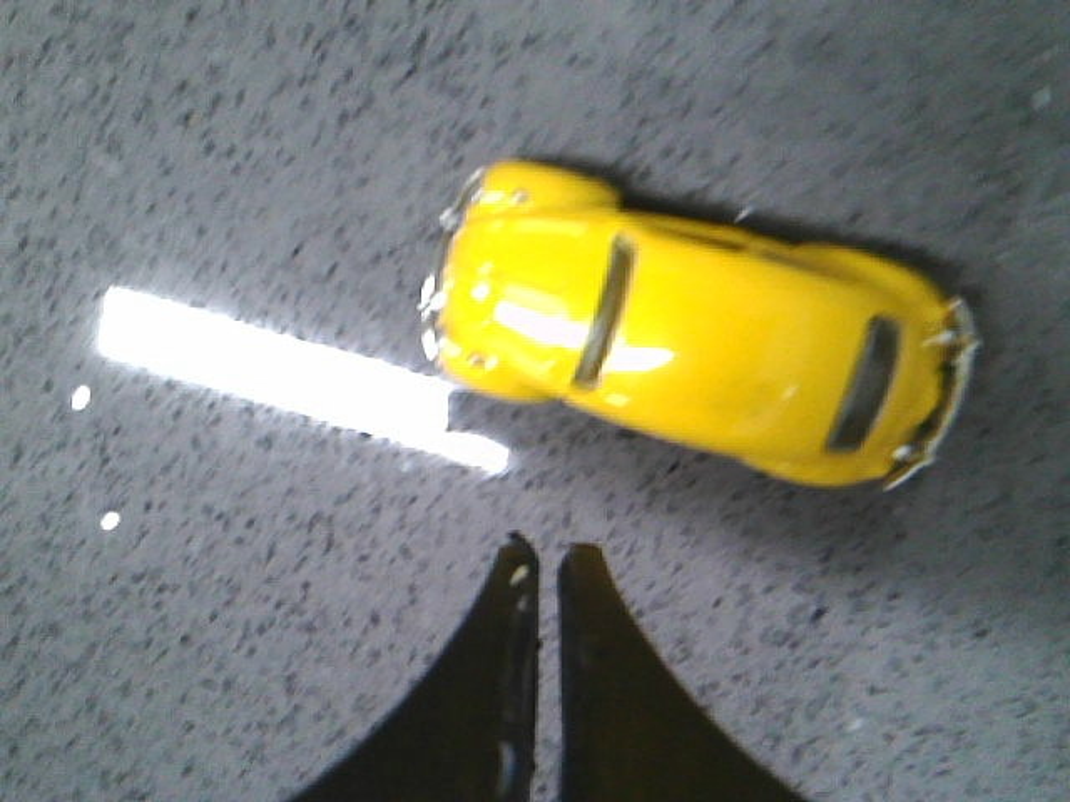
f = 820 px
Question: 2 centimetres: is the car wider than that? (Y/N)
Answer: Y

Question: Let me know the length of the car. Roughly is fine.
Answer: Best guess, 11 centimetres.

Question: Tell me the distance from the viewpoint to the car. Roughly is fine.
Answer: The camera is 15 centimetres from the car.

